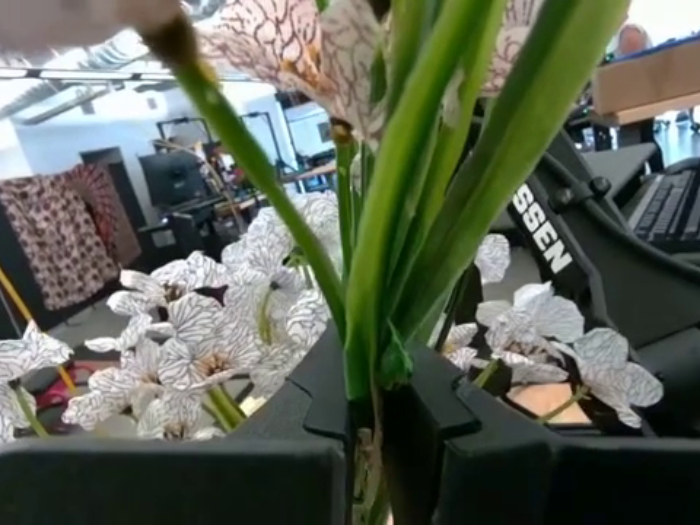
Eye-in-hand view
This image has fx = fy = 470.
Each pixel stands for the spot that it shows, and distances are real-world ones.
Point (41, 283) and point (604, 73): distance?
Answer: About 528.5cm apart.
Which lies at the greater depth: point (664, 286) or point (604, 73)?
Answer: Point (604, 73) is the farther one.
What's the camera's distance to point (285, 277)?
Answer: I'd say 16.8cm.
How far back from the lens is point (66, 83)?
Answer: Depth: 480.2cm.
what depth is point (649, 282) at
Answer: I'd estimate 24.8cm.
Is it more than 4cm from the camera to point (293, 426)? (Y/N)
Answer: Y
Estimate the true distance between point (664, 286) and point (66, 83).
Answer: The distance is about 586.9cm.
I need to know: is point (41, 283) over 800cm from the camera? (Y/N)
Answer: N
